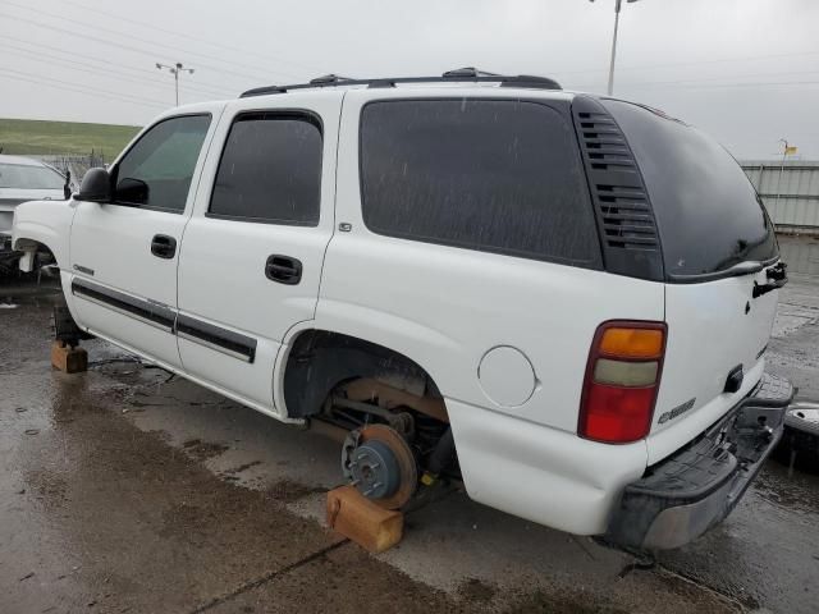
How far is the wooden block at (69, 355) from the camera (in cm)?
502.7
